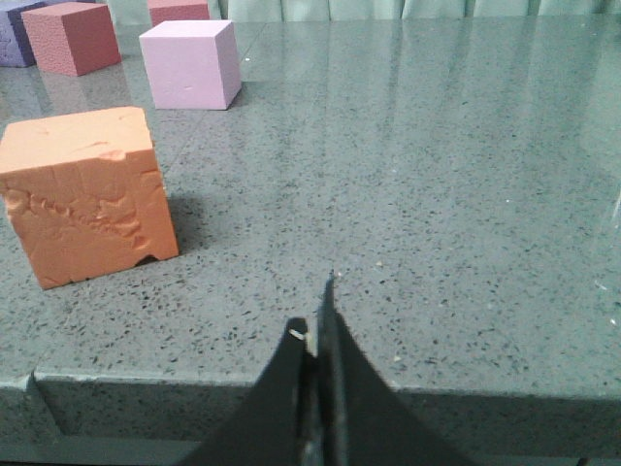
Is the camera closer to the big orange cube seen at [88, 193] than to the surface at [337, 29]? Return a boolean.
true

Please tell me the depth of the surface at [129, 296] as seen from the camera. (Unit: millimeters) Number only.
216

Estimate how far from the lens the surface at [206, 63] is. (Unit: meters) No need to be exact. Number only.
0.39

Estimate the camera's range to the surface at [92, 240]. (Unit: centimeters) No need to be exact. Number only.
22

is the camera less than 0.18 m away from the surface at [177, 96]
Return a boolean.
false

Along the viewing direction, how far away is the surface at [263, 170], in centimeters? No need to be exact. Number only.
31

